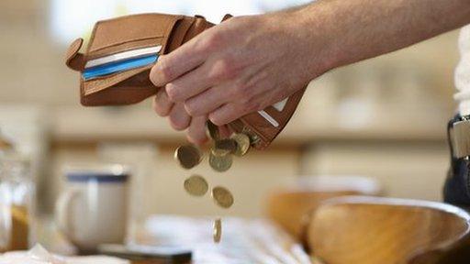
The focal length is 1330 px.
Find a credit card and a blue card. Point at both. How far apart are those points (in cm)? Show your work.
Credit card: pixel (124, 56), depth ≈ 120.2 cm
Blue card: pixel (118, 67), depth ≈ 120.5 cm
Difference in the image plane ≈ 1.1 cm
Depth difference = 120.5 − 120.2 = 0.3 cm
Total distance = √(difference in the image plane² + depth difference²) = √(1.1² + 0.3²) = 1.1 cm
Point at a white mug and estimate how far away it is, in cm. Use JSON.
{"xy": [94, 206], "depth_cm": 151.6}
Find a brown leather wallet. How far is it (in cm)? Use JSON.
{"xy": [139, 76], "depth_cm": 120.4}
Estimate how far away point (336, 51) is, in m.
1.141
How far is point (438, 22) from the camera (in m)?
1.107
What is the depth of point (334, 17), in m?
1.134
